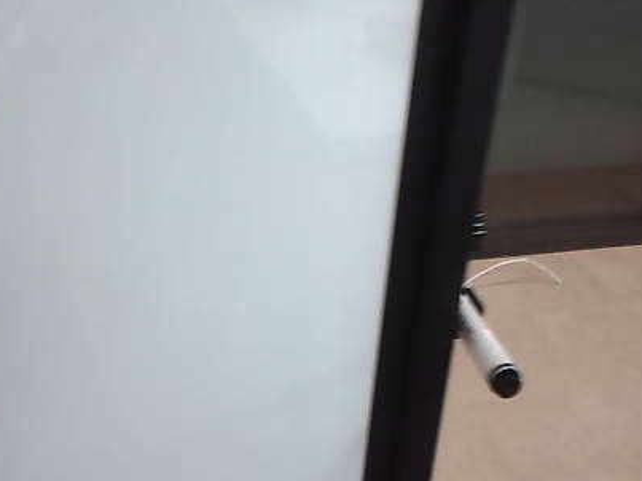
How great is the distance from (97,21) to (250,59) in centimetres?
5.8

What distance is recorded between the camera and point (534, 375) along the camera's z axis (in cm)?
175.4

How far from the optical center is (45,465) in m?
0.362

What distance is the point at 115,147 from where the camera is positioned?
0.980 ft

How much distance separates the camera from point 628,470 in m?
1.472

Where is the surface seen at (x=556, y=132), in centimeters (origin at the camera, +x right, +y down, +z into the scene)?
(68.6, -31.3, 206.4)

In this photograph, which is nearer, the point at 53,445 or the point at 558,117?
the point at 53,445

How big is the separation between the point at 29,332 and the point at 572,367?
5.475ft

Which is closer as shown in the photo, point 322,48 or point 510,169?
point 322,48

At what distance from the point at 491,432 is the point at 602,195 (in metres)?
0.994

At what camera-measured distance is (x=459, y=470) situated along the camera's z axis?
1457mm

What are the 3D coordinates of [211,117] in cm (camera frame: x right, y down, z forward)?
(-4.5, -5.1, 30.3)

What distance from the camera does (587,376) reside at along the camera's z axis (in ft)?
5.764

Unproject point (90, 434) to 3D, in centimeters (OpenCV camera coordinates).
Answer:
(-11.0, 9.3, 36.0)

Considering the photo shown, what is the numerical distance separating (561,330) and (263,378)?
67.40 inches

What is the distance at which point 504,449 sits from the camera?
4.969 feet

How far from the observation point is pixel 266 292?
1.144 feet

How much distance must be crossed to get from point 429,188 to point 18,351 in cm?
19.7

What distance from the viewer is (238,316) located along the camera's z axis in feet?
1.151

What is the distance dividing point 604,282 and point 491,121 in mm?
2029
